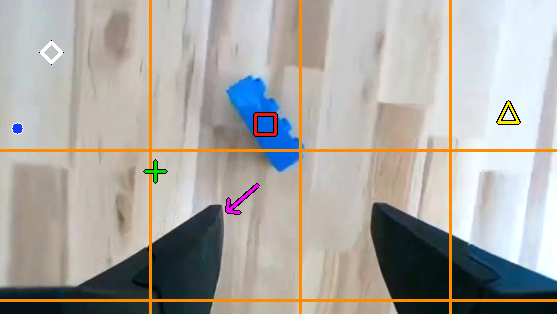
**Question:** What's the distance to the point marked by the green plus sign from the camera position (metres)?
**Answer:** roughly 0.247 m

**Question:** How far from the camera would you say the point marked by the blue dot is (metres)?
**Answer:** roughly 0.235 m

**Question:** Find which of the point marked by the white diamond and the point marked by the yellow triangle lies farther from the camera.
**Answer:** the point marked by the yellow triangle

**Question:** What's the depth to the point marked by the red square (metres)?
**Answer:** roughly 0.224 m

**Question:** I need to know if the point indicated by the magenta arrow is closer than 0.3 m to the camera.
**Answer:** yes

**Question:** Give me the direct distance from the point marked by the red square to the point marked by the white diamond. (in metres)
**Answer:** roughly 0.164 m

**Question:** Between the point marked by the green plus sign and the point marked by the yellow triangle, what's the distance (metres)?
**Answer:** roughly 0.283 m

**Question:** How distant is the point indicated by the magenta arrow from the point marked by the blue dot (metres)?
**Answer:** roughly 0.164 m

